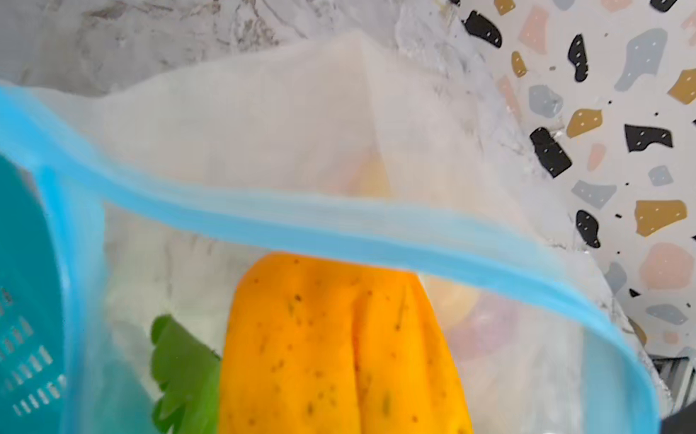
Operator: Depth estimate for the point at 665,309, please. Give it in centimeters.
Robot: approximately 55.3 cm
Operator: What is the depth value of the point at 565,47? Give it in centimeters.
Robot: approximately 49.5 cm
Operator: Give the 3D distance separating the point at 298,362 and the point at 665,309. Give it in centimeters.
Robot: approximately 61.9 cm
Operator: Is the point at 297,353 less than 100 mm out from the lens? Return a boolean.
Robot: true
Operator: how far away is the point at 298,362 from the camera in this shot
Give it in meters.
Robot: approximately 0.074 m
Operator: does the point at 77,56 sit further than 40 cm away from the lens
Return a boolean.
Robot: false
